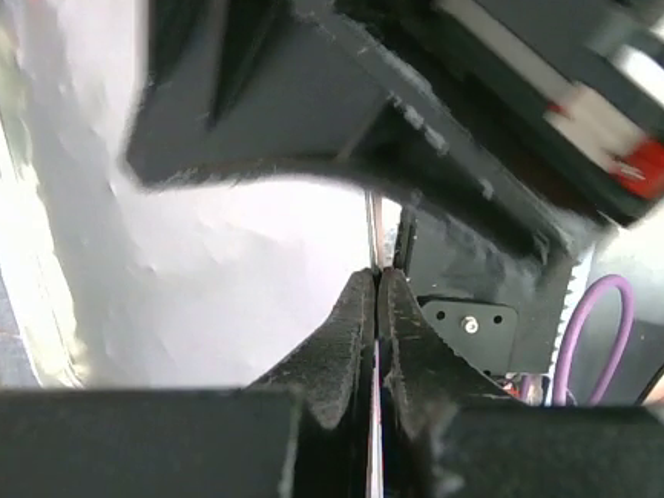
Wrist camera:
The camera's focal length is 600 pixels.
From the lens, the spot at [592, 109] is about 77 millimetres away.
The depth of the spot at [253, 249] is 365 millimetres.
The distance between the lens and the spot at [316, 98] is 114 millimetres.
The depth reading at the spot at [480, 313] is 396 millimetres.
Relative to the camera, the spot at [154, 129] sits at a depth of 151 millimetres.
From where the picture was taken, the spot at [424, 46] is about 96 millimetres away.
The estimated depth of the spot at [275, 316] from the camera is 379 millimetres.
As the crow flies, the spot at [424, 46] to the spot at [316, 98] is 25 millimetres.
